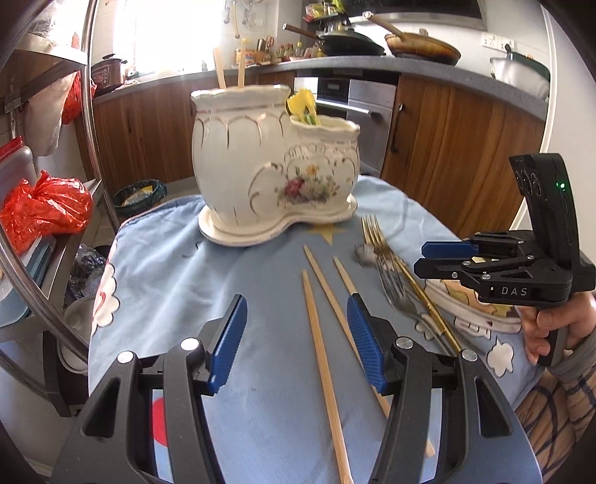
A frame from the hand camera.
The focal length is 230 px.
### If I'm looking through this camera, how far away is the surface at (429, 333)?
Somewhere near 15.8 centimeters.

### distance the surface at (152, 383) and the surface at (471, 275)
Roughly 19.9 centimeters.

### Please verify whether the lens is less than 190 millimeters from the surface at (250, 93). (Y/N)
Y

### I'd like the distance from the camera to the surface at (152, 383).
It's roughly 6.0 centimeters from the lens.

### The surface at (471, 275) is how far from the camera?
It's 13.3 centimeters away.

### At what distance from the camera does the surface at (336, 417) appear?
Looks like 10.8 centimeters.

